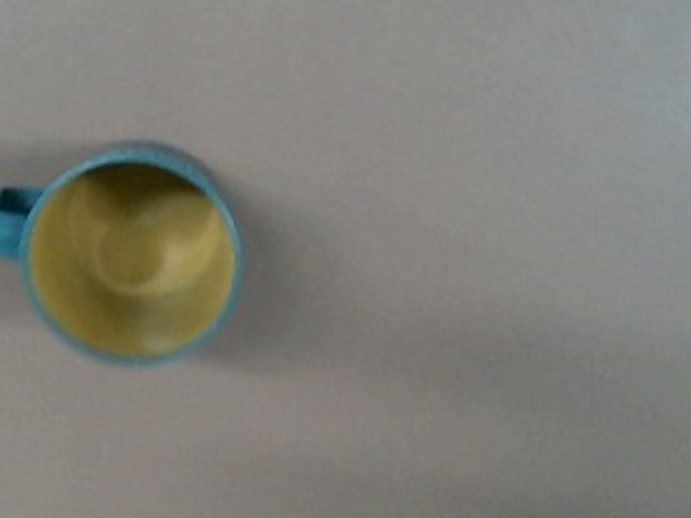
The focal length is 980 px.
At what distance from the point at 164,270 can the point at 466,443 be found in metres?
0.172

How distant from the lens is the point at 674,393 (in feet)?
1.645

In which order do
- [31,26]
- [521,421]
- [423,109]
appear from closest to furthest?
[31,26], [423,109], [521,421]

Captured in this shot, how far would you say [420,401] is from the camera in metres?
0.486

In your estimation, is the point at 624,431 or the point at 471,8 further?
the point at 624,431

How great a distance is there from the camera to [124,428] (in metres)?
0.469

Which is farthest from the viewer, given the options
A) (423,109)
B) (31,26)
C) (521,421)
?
(521,421)

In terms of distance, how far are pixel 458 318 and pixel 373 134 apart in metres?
0.098

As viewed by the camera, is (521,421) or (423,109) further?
(521,421)

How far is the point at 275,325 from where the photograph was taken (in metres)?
0.469

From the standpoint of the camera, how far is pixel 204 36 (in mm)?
436

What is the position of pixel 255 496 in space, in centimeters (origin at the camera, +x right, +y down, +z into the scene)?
(-4.6, 11.9, 48.5)

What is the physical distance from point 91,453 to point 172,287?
0.095 m

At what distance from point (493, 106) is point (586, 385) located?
0.144m

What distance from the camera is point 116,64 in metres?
0.433

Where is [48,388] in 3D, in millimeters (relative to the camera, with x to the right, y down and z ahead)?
(-145, 63, 460)

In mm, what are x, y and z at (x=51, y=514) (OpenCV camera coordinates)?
(-148, 129, 474)

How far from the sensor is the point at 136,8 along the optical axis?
1.410 ft

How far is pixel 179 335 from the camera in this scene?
39.5cm

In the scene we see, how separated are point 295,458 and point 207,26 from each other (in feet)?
0.698

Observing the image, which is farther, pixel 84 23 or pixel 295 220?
pixel 295 220

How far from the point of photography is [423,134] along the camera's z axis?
0.459 metres

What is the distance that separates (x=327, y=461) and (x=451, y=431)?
0.203 ft
